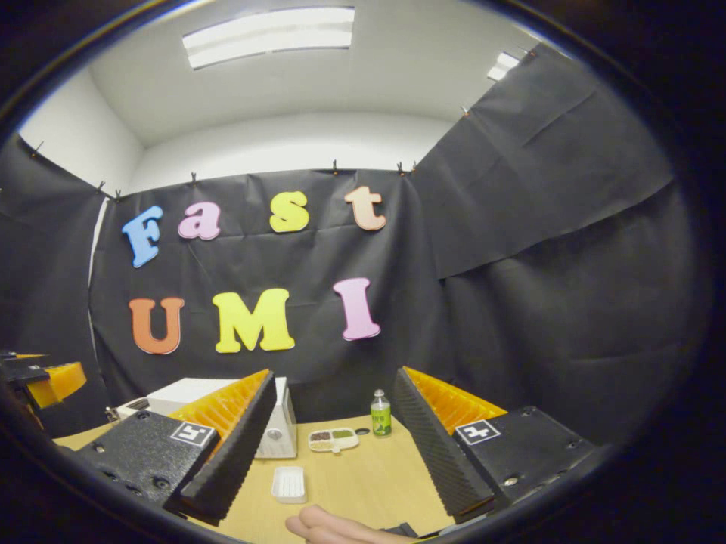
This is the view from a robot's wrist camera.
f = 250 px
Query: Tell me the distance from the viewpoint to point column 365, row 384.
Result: 97.2 cm
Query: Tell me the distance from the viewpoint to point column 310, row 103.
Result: 178.0 cm
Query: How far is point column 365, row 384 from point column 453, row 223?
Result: 91.0 cm
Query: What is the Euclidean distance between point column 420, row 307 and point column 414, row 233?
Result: 42.1 cm
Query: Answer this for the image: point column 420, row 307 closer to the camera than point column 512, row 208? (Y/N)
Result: N
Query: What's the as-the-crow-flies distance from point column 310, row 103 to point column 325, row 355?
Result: 244.8 cm
